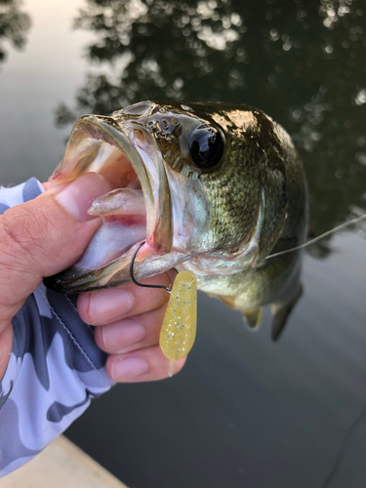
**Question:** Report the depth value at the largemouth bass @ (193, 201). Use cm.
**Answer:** 20.3 cm

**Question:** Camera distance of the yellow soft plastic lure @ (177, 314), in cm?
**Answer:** 21.6 cm

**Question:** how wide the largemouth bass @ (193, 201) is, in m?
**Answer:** 0.090 m

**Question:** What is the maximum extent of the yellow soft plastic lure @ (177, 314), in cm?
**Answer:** 7.0 cm

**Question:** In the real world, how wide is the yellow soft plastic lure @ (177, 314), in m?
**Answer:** 0.017 m

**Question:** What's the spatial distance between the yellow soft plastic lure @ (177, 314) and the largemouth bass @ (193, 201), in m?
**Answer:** 0.058 m

